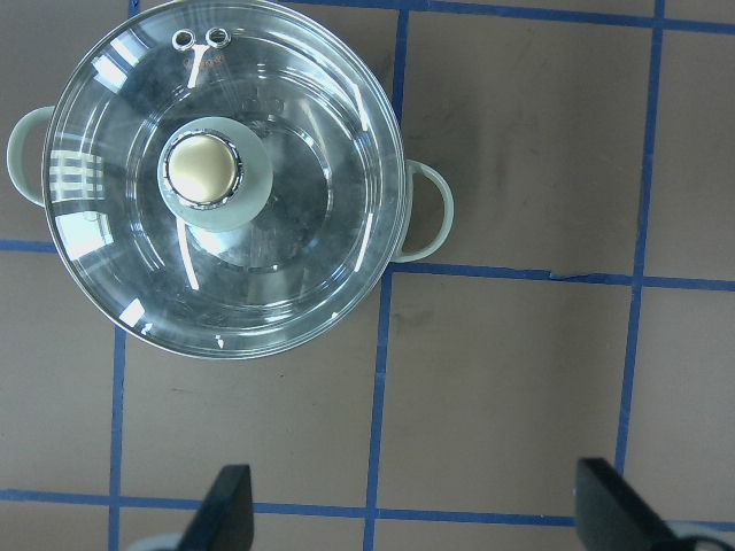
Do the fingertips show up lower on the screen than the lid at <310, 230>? yes
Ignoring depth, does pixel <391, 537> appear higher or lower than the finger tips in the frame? lower
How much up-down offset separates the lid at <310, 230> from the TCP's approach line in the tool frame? up by 0.069 m
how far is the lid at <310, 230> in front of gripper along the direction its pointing about 0.298 m
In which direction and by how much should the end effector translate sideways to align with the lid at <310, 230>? left by 0.064 m
